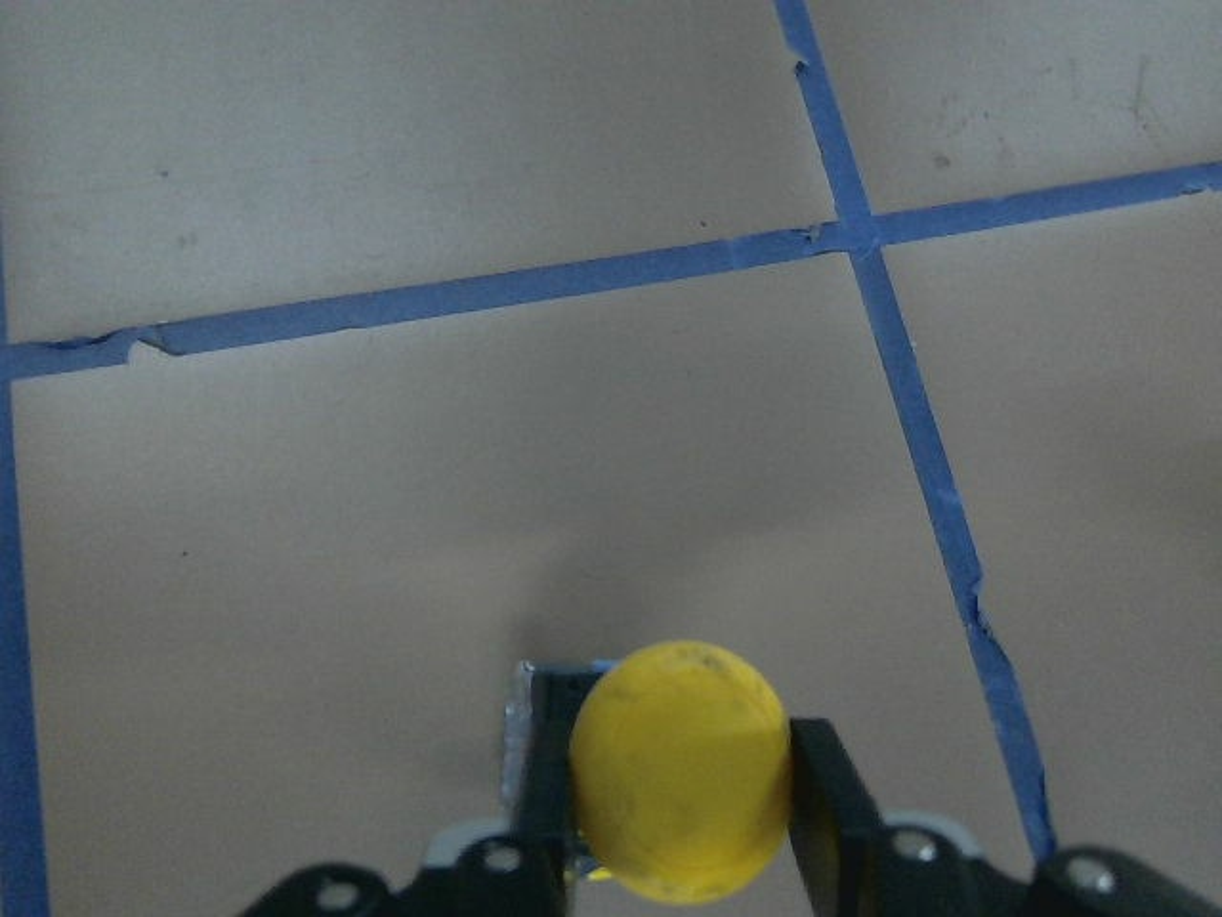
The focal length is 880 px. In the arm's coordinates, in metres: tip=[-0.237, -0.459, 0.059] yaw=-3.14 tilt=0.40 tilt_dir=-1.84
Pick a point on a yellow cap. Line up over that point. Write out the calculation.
Yellow cap: pixel (680, 768)
Spot straight below the gripper: (681, 785)
Error right in the picture ≈ -0.004 m
Error up in the picture ≈ 0.003 m
Picture right, in the arm's axes = (cos(yaw), sin(yaw)) = (cos(-3.14), sin(-3.14)) = (-1.000, -0.002)
Picture up, in the arm's axes = (-sin(yaw), cos(yaw)) = (0.002, -1.000)
Move = error right * picture right + error up * picture up = -0.004 * (-1.000, -0.002) + 0.003 * (0.002, -1.000) = (0.004, -0.003) m
Target = tip + move = (-0.237, -0.459) + (0.004, -0.003) = (-0.233, -0.462) m
Length of the move = sqrt(0.004^2 + (-0.003)^2) = 0.005 m
Lined up before moving (within 0.02 m)? 0.005 < 0.02, so yes
